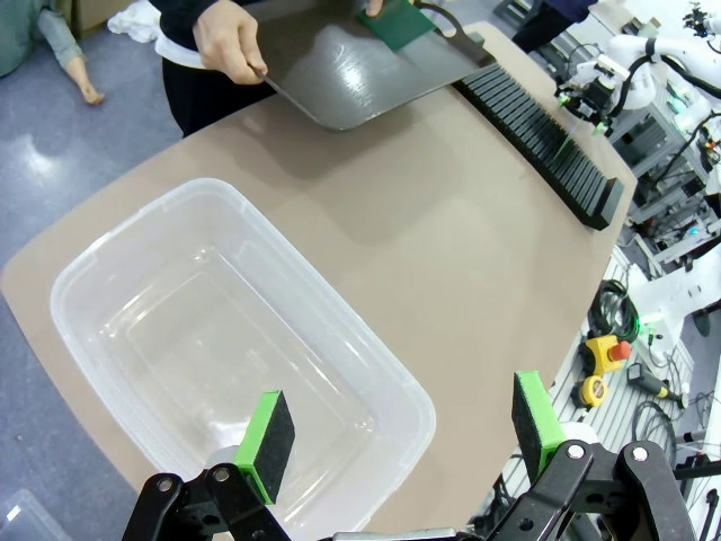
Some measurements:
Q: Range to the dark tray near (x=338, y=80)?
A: 50.8 cm
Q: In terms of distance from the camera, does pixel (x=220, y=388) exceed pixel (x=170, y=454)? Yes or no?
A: yes
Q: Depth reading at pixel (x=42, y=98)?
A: 134.8 cm
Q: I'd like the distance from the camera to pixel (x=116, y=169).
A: 138.7 cm
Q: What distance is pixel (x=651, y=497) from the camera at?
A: 6.8 cm
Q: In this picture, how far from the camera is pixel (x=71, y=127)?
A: 136.6 cm
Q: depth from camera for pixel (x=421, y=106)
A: 67.3 cm
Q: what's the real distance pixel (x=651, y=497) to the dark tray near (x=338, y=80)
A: 55.1 cm
